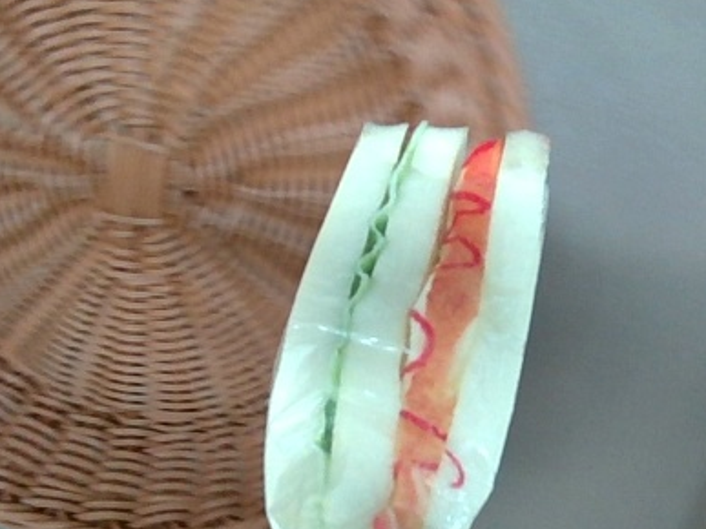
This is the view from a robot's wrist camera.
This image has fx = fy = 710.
<question>What's the z-distance of point [380, 522] from the camera?</question>
<answer>12 cm</answer>
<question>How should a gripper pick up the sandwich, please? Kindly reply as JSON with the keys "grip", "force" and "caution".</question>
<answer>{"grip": "hold it by the outer bread slices on opposite sides", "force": "gentle", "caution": "avoid squashing it or letting the layers slide apart"}</answer>
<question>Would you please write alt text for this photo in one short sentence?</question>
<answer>A layered sandwich with green and orange-red fillings in front of round brown wickerwork on a grey surface.</answer>
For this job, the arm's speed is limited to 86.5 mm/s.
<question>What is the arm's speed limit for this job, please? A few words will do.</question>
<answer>86.5 mm/s</answer>
<question>Need depth of the sandwich at [405, 407] from the camera.</question>
<answer>13 cm</answer>
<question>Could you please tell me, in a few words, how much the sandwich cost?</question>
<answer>Can't tell from the photo.</answer>
